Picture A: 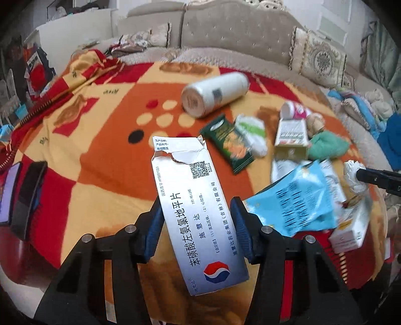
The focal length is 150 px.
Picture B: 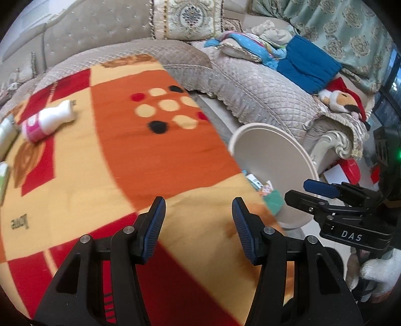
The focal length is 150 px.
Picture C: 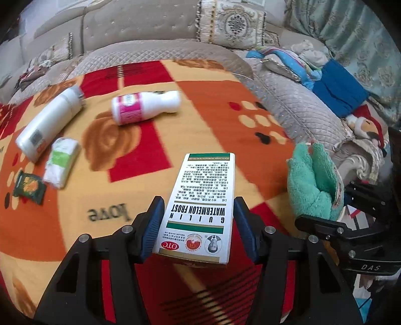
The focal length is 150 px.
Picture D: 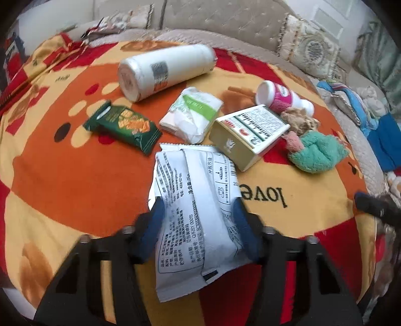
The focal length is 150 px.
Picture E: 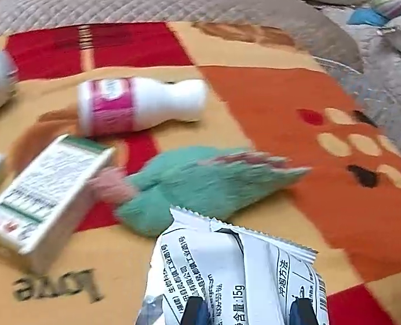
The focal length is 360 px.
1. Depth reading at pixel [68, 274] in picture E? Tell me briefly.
Pixel [68, 274] in picture E sits 20.4 cm from the camera.
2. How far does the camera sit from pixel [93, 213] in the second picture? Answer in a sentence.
The distance between the lens and pixel [93, 213] in the second picture is 13.0 cm.
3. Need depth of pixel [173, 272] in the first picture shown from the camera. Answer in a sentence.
Measured from the camera, pixel [173, 272] in the first picture shown is 12.6 cm away.
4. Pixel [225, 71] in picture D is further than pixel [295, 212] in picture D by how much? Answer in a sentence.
Pixel [225, 71] in picture D sits deeper in the scene than pixel [295, 212] in picture D, by 14.6 cm.
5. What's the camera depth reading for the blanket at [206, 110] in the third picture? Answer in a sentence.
The camera sees the blanket at [206, 110] in the third picture at a depth of 28.1 cm.
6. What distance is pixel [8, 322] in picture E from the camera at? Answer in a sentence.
The camera is separated from pixel [8, 322] in picture E by 17.4 cm.
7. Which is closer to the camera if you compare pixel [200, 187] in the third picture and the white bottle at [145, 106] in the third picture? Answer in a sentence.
Of pixel [200, 187] in the third picture and the white bottle at [145, 106] in the third picture, nearest the camera position is pixel [200, 187] in the third picture.
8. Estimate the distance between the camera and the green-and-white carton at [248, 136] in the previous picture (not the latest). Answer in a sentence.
The green-and-white carton at [248, 136] in the previous picture (not the latest) has a depth from the camera of 13.4 cm.
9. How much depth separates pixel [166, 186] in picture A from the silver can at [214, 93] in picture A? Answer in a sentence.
Depth-wise, the silver can at [214, 93] in picture A exceeds pixel [166, 186] in picture A by 14.5 cm.
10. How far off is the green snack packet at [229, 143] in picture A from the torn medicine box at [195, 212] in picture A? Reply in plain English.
Straight-line distance, the torn medicine box at [195, 212] in picture A to the green snack packet at [229, 143] in picture A: 13.7 cm.
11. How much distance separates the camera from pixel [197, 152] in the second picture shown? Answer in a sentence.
From the lens, pixel [197, 152] in the second picture shown is about 19.4 cm away.
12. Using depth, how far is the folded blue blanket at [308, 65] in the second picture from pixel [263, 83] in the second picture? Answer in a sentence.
The 3D distance between the folded blue blanket at [308, 65] in the second picture and pixel [263, 83] in the second picture comes to 46.4 cm.
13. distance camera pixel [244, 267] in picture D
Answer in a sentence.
The distance from the camera to pixel [244, 267] in picture D comes out to 10.6 cm.
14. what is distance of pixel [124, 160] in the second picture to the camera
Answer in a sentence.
Measured from the camera, pixel [124, 160] in the second picture is 17.3 cm away.
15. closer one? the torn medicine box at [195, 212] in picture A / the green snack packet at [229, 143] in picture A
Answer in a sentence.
Of the torn medicine box at [195, 212] in picture A and the green snack packet at [229, 143] in picture A, the camera is closer to the torn medicine box.
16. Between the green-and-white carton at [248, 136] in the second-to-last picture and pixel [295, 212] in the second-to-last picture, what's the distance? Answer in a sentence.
distance from the green-and-white carton at [248, 136] in the second-to-last picture to pixel [295, 212] in the second-to-last picture is roughly 10.0 cm
